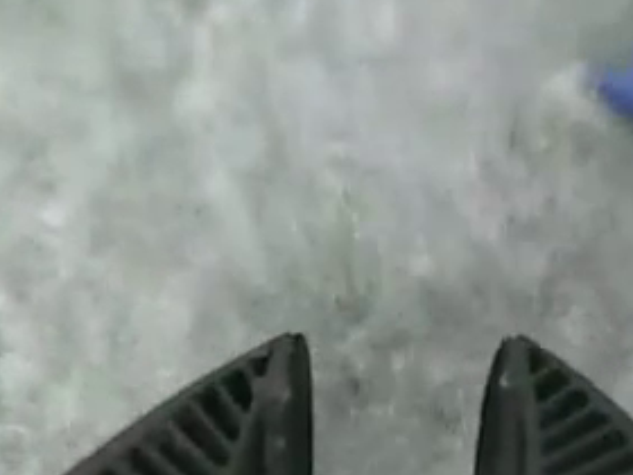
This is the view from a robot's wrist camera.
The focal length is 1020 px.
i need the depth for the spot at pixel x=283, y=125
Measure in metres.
0.152 m.
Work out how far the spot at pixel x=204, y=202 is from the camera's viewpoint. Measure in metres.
0.151 m.
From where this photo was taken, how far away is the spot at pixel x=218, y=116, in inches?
6.0 in.
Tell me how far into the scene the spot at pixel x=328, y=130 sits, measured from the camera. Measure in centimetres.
15.3 cm.
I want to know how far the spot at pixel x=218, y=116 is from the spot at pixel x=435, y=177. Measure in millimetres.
34 mm.
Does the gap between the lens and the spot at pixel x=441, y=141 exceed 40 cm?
No.
